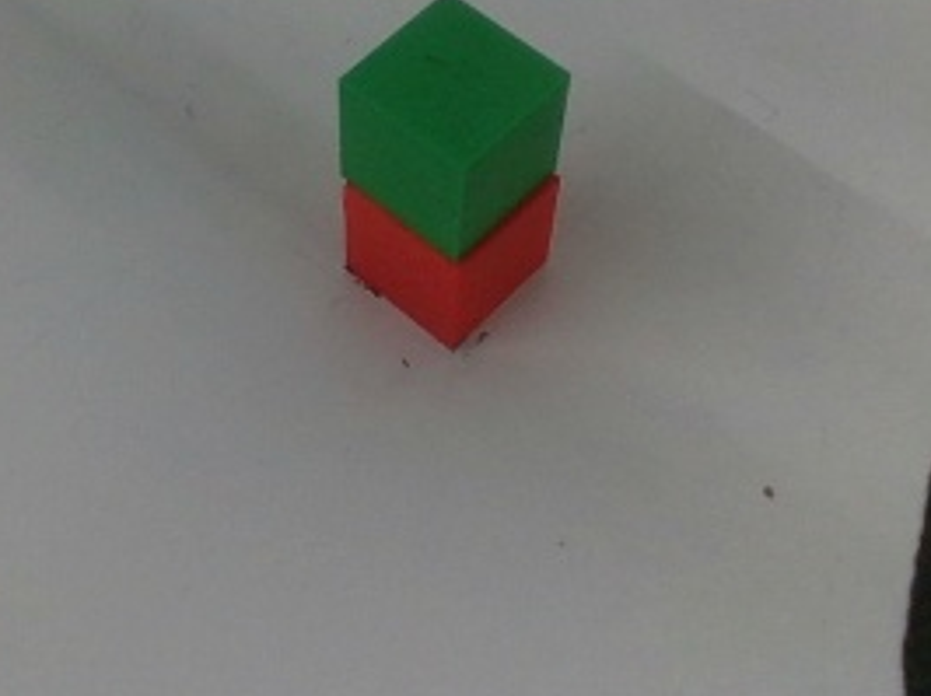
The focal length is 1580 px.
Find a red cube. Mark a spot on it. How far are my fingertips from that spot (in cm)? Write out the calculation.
Where the fingertips would meet: pixel (435, 548), depth ≈ 11.9 cm
Red cube: pixel (442, 288), depth ≈ 50.5 cm
Ahead = object depth - fingertip depth = 50.5 - 11.9 = 38.6 cm
Right of the fingertips ≈ 2.4 cm
Down from the fingertips ≈ 2.0 cm
Distance = sqrt(ahead^2 + right^2 + down^2) = sqrt(38.6^2 + 2.4^2 + 2.0^2) = 38.7 cm
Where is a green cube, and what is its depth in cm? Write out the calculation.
Pixel: (453, 96)
Opposite edges: (385, 204), (514, 39)
Span in the image = sqrt((514 - 385)^2 + (204 - 39)^2) = 209 px
True span ≈ 6.5 cm
Depth = focal length * true span / span in the image = 1580 * 6.5 / 209 = 49.1 cm
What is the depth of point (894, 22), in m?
0.609
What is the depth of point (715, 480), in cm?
49.9
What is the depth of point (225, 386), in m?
0.520
